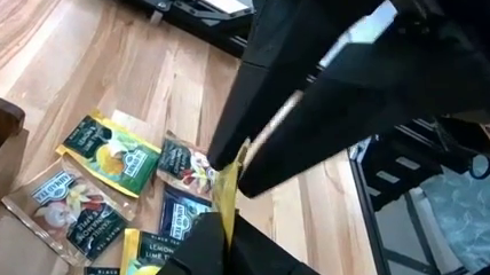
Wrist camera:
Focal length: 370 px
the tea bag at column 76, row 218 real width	7.3 cm
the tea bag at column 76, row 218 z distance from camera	27.0 cm
